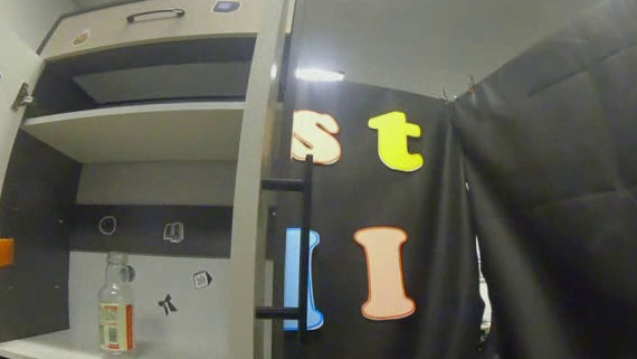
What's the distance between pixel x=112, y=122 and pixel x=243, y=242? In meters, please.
0.502 m.
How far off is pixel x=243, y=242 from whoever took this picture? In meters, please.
0.235 m.
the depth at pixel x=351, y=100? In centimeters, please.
135.8 cm.
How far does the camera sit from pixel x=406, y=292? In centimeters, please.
103.1 cm.
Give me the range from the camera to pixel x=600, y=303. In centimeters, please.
57.0 cm.
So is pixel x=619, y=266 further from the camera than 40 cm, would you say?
Yes.
